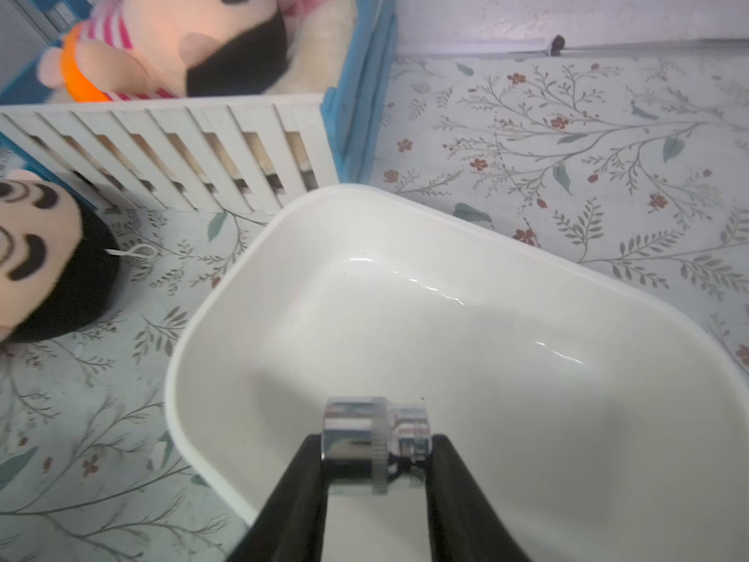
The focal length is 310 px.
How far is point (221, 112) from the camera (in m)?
0.209
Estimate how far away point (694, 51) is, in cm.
32.4
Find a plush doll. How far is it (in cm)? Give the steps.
Position in the image: (21, 264)
Endpoints: (24, 180), (24, 341)
Size in pixels = 341 − 180 = 161 px
Real size ≈ 10.7 cm
Distance = focal length × real size / size in pixels = 310 × 10.7 / 161 = 20.6 cm
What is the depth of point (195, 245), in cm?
28.9
